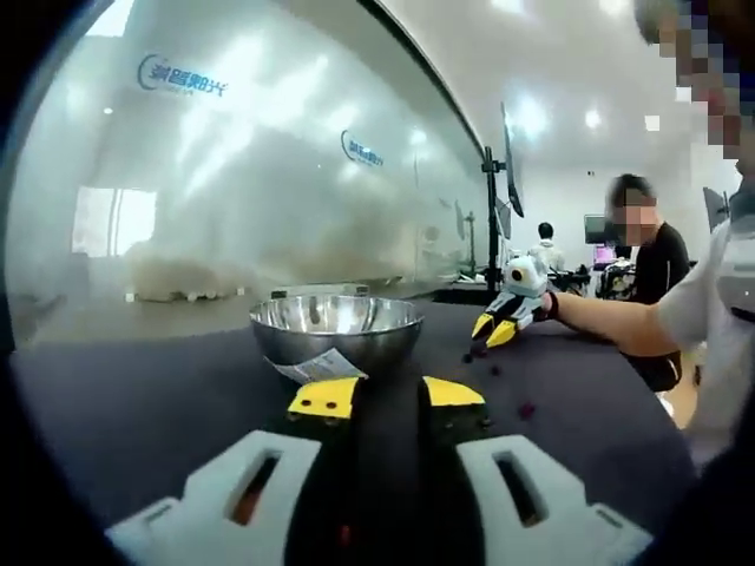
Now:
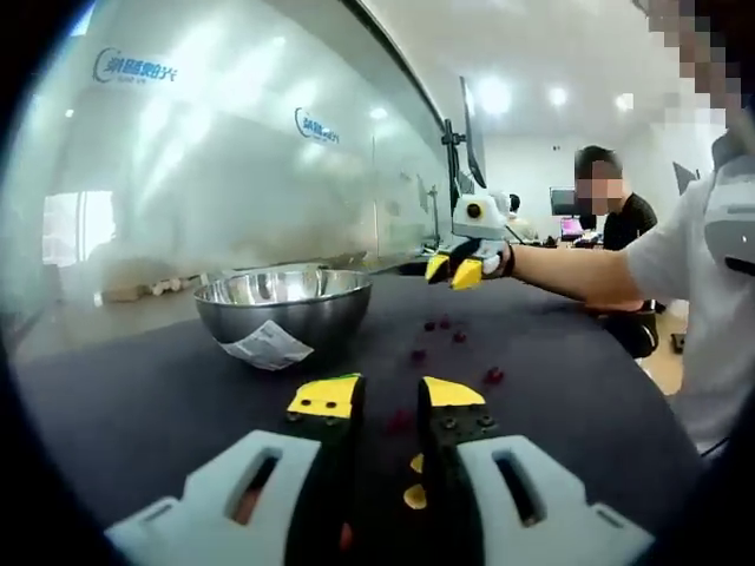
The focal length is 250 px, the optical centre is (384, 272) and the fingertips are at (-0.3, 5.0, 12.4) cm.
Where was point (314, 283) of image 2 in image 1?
[364, 311]
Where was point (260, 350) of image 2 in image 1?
[316, 374]
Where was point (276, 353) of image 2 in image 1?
[332, 377]
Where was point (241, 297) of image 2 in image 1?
[293, 320]
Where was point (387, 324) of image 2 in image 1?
[426, 349]
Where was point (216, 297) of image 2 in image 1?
[269, 319]
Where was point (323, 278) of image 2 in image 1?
[374, 307]
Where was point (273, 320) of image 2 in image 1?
[334, 349]
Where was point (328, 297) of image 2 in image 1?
[384, 331]
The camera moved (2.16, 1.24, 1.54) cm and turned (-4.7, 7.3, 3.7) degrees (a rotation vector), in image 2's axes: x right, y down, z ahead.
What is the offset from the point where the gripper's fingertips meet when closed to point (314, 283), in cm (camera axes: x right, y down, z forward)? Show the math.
Same point in image 1: (364, 311)
Lens distortion: too large to triangulate
Depth ≈ 32.8 cm
Right of the camera ≈ -9.5 cm
Down from the camera ≈ 1.6 cm
From the fingertips = (right, down, depth) − fingertips = (-9.5, 1.6, 32.8) − (-0.3, 5.0, 12.4) = (-9.2, -3.4, 20.4) cm
Would the fingertips close on that exact spot? no
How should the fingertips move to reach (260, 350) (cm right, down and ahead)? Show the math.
Same point in image 1: (316, 374)
Lens distortion: too large to triangulate
Depth ≈ 17.9 cm
Right of the camera ≈ -10.2 cm
Down from the camera ≈ 6.5 cm
From the fingertips = (right, down, depth) − fingertips = (-10.2, 6.5, 17.9) − (-0.3, 5.0, 12.4) = (-9.9, 1.5, 5.5) cm
Would the fingertips close on that exact spot? no
